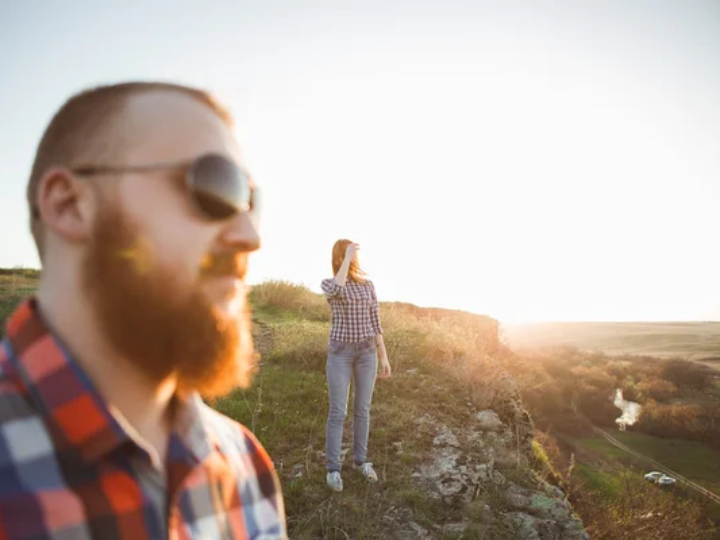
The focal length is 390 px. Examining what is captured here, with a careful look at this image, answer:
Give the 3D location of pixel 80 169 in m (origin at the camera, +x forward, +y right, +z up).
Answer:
(0.90, -0.66, 0.24)

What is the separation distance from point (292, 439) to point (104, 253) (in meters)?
5.52

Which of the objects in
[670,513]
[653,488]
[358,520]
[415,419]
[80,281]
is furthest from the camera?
[653,488]

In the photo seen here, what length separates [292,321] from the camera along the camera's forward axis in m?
12.5

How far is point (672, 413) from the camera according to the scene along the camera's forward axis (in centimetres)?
3733

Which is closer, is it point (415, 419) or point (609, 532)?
point (415, 419)

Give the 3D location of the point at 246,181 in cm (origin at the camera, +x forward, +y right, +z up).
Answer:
(108, -32, 25)

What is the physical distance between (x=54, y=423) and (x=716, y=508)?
3400 cm

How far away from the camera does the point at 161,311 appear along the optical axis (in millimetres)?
866

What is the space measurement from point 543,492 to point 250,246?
616 centimetres

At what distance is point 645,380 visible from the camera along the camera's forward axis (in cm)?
4489

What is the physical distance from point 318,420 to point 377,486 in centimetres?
172

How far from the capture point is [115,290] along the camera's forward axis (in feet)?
2.76

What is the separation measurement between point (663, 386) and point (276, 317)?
47.9 m

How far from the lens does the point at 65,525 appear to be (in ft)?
2.13

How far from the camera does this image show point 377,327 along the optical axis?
482 centimetres

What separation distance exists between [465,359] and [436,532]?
5.21 metres

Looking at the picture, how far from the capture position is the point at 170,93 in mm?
981

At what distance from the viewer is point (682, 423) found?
117 feet

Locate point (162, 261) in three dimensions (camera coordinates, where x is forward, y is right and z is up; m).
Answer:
(0.87, -0.45, 0.02)

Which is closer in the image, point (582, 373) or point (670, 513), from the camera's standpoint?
point (670, 513)

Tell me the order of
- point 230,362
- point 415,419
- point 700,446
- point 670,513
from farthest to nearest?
point 700,446, point 670,513, point 415,419, point 230,362

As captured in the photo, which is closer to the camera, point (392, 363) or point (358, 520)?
point (358, 520)
